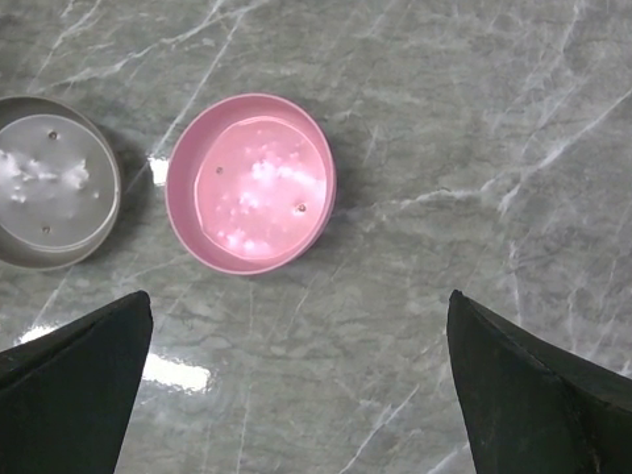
<question>How much extra depth does point [200, 170] have over point [499, 339]?</question>
<answer>Around 239 mm.</answer>
<question>Is point [453, 267] at less than 200 mm from the camera? (yes/no)</question>
<answer>No.</answer>
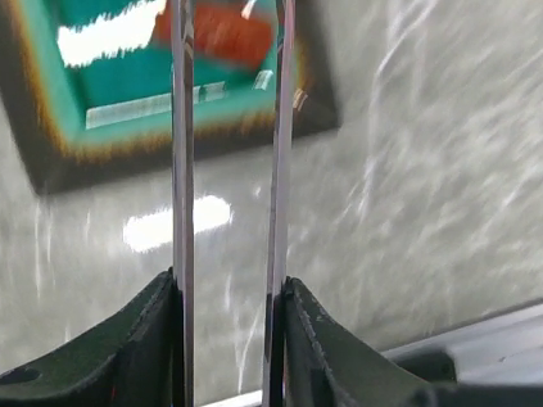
<question>Is point [376, 66] at less than 150 mm from the camera? (yes/no)</question>
<answer>No.</answer>
